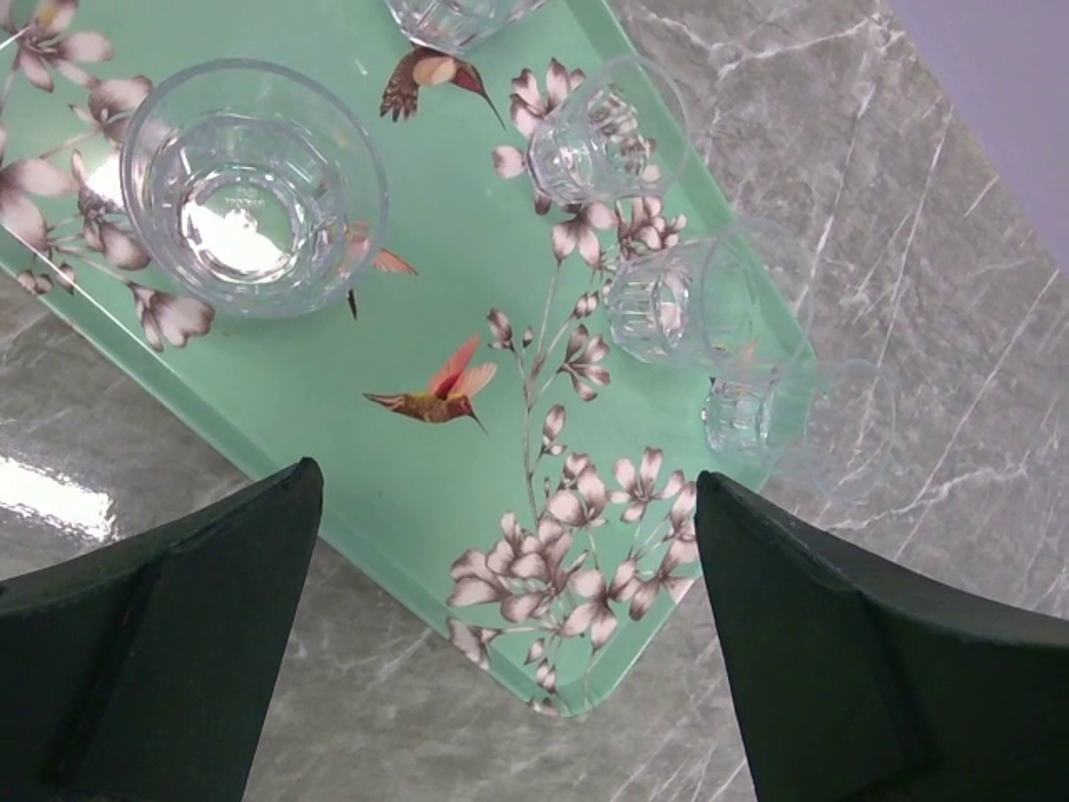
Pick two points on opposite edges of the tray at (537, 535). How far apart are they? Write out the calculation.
Physical size ~ 22.1 cm
Edge pixels: (232, 461), (512, 129)
Apparent size = sqrt((512 - 232)**2 + (461 - 129)**2) = 434 px
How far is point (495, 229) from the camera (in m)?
0.352
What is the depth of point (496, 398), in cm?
36.3
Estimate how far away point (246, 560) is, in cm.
11.2
